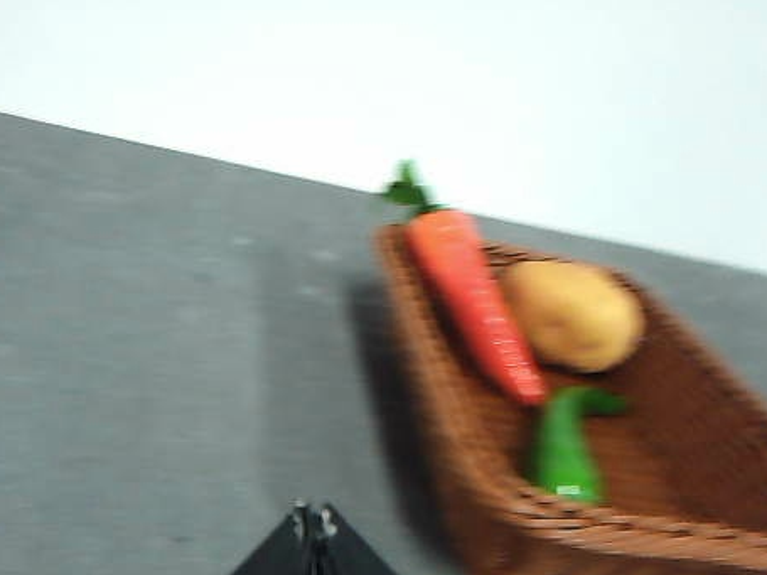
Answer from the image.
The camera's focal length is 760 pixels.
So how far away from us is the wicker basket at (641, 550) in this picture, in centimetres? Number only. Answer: 26.6
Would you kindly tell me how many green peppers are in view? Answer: There is one green pepper in view.
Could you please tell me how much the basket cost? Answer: I'm sorry, but I can't tell the basket's price from the photo.
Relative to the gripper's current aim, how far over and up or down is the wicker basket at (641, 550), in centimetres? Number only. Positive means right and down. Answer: +11.3, +7.8
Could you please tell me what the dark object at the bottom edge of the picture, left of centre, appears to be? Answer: The tips of a gripper
